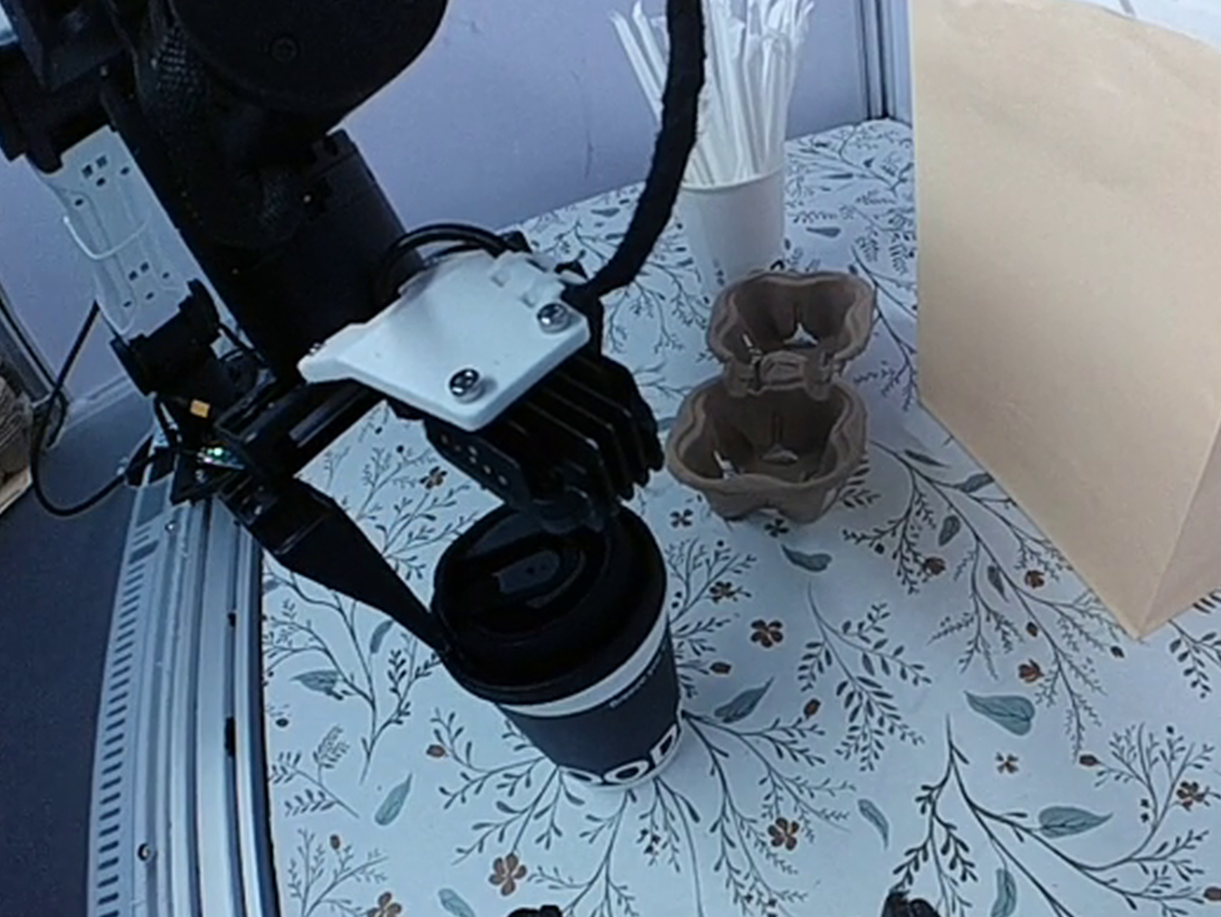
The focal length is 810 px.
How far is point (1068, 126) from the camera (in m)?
0.26
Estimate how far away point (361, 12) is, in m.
0.12
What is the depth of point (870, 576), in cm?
40.6
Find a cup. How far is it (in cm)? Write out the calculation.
Pixel: (731, 222)
Edges: (688, 241), (783, 222)
Size in the image = √((783 − 688)² + (241 − 222)²) = 97 px
Physical size ≈ 6.8 cm
Distance from the camera = focal length × physical size ÷ size in the image = 810 × 6.8 ÷ 97 = 56.8 cm
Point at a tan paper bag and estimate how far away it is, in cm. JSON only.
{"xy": [1165, 192], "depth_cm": 22.9}
